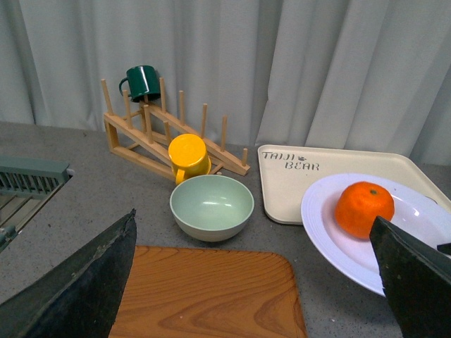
Question: Quick one: fingertip distance to the orange seen at (x=363, y=201) (inches)?
Answer: 14.0 inches

